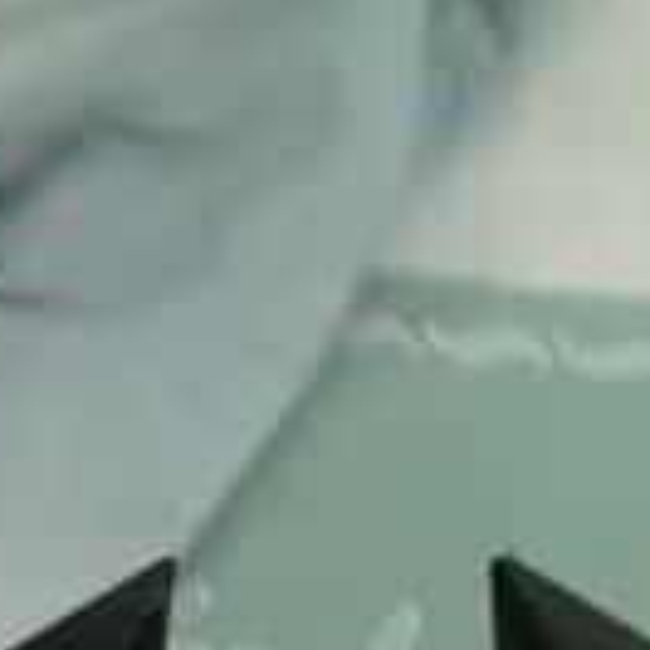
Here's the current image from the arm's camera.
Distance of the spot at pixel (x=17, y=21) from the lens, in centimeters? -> It's roughly 31.3 cm from the lens.
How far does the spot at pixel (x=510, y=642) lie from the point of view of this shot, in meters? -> Approximately 0.179 m.
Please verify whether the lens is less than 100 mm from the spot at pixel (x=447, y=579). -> Nope.
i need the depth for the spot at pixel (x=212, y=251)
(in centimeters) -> It's 31.4 cm away.
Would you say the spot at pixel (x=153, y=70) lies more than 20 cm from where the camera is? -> Yep.
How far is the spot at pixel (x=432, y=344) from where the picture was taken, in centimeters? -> 30.3 cm from the camera.
